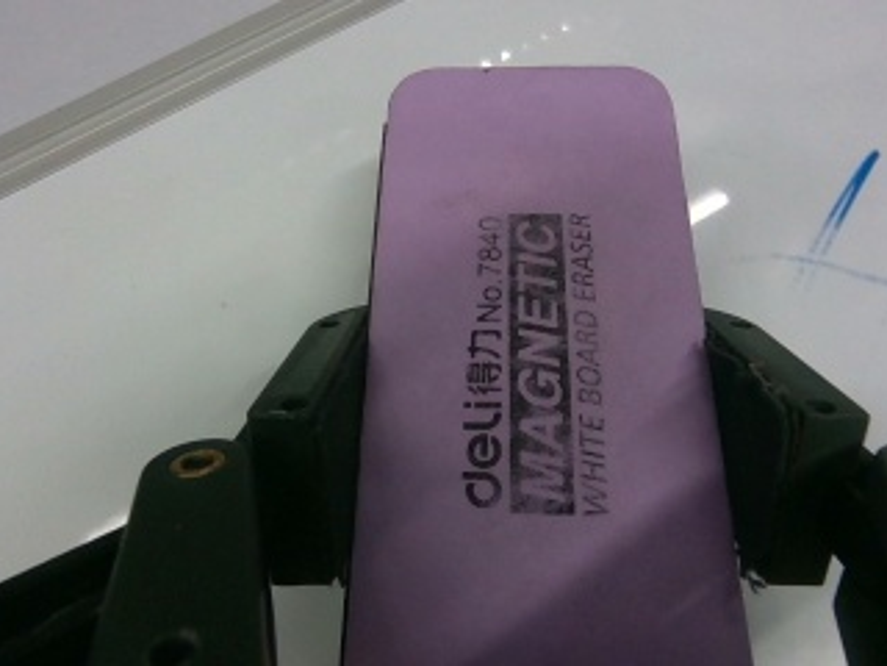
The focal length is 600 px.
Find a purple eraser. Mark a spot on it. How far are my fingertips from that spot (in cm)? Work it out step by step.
Where the fingertips would meet: at (522, 373), depth: about 11.4 cm
Purple eraser: at (541, 550), depth: about 7.3 cm
Forward = object depth - fingertip depth = 7.3 - 11.4 = -4.1 cm
Right of the fingertips: about -0.1 cm
Down from the fingertips: about 1.9 cm
Straight-line distance = sqrt(forward^2 + right^2 + down^2) = sqrt((-4.1)^2 + (-0.1)^2 + 1.9^2) = 4.5 cm
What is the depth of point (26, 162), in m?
0.148
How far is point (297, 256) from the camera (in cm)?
13.3
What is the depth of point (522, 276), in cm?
8.6
